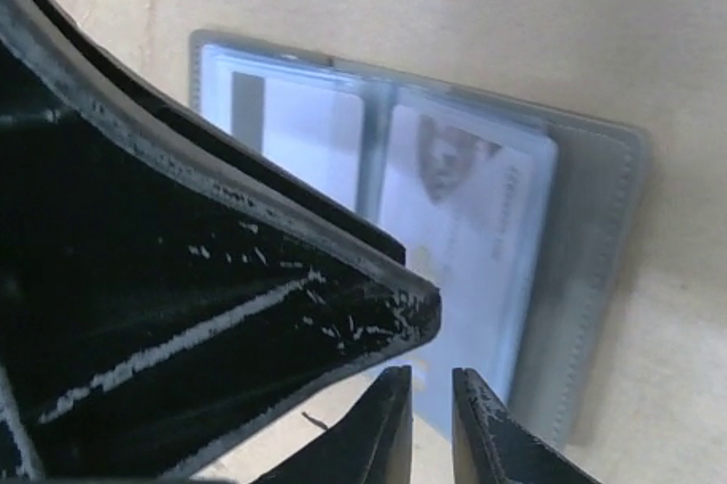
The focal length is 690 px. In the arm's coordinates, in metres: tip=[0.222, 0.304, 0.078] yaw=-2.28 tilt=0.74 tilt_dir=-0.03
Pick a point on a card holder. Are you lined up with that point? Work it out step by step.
Card holder: at (535, 354)
Spot straight below the gripper: (543, 306)
Error right in the image ≈ -0.003 m
Error up in the image ≈ -0.015 m
Image right, in the arm's axes = (cos(yaw), sin(yaw)) = (cos(-2.28), sin(-2.28)) = (-0.651, -0.759)
Image up, in the arm's axes = (-sin(yaw), cos(yaw)) = (0.759, -0.651)
Move = error right × image right + error up × image up = -0.003 × (-0.651, -0.759) + (-0.015) × (0.759, -0.651) = (-0.009, 0.012) m
Target = tip + move = (0.222, 0.304) + (-0.009, 0.012) = (0.213, 0.316) m
Distance to move = √((-0.009)² + 0.012²) = 0.015 m
Lined up (within 0.02 m)? 0.015 < 0.02, so yes
